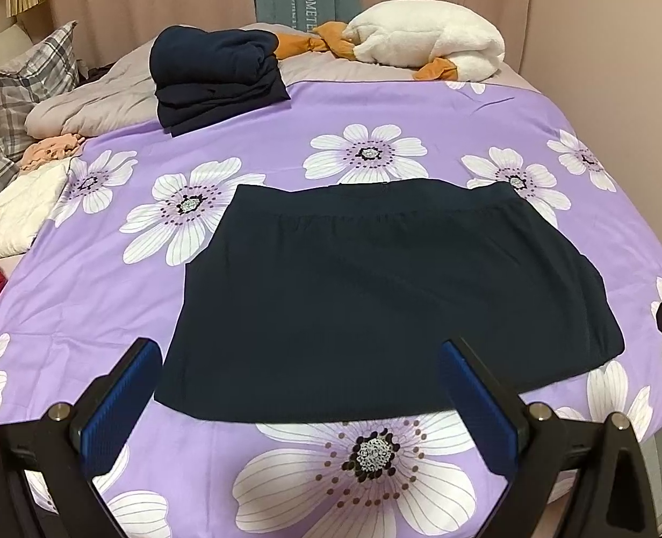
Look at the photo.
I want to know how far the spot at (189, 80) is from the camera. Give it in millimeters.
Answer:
638 mm
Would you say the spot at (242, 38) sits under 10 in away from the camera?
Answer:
No
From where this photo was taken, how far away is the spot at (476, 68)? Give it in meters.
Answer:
0.742 m
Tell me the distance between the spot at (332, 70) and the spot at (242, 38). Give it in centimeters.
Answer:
24.5 cm
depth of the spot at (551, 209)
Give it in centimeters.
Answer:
49.6 cm
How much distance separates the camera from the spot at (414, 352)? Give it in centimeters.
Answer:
32.0 cm
